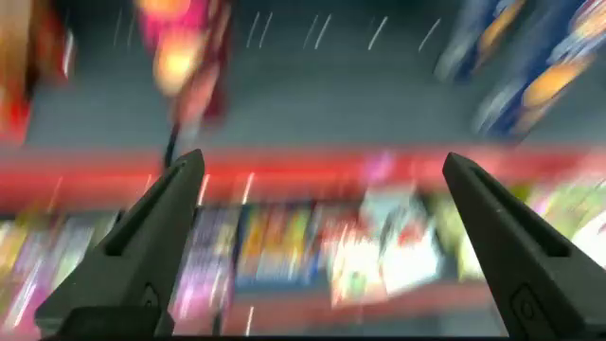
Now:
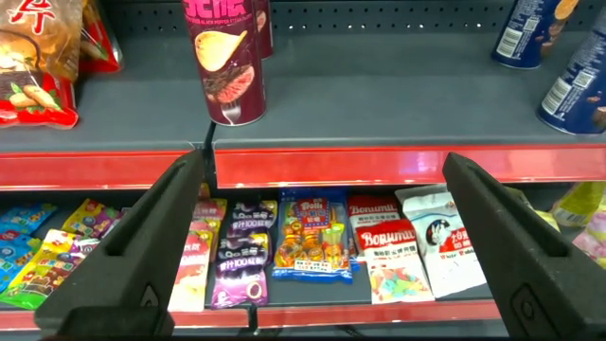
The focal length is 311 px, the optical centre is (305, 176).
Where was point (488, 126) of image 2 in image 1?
[431, 136]
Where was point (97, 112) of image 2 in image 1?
[48, 125]
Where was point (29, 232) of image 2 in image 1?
out of view
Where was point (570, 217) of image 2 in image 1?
hidden
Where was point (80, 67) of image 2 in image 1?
[26, 75]
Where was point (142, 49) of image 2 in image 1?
[95, 56]
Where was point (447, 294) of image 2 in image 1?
[403, 287]
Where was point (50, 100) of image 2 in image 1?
out of view
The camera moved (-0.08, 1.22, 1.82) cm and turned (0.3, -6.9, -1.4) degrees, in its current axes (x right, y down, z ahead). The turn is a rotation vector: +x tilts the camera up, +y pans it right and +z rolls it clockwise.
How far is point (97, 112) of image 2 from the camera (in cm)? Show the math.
Same point in image 1: (48, 125)
Lens distortion: too large to triangulate
Depth ≈ 35.3 cm
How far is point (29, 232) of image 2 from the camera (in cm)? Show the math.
Same point in image 1: out of view, so can't triangulate
Depth ≈ 75.5 cm
